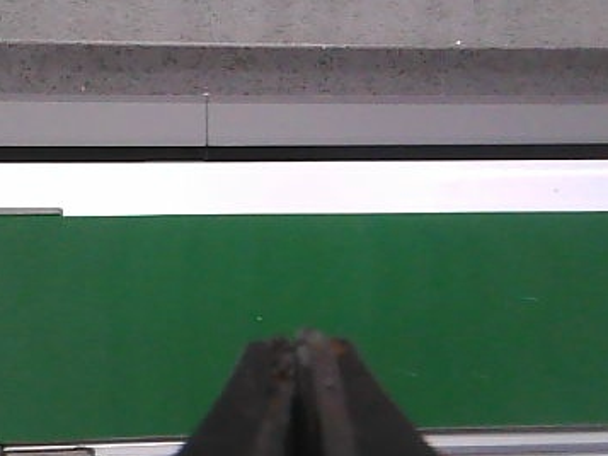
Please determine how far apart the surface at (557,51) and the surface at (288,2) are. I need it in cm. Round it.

20

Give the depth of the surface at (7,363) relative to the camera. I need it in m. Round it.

0.35

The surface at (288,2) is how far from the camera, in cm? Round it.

63

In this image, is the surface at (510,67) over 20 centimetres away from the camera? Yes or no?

Yes.

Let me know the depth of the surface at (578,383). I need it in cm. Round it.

37

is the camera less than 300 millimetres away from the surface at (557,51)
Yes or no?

No.

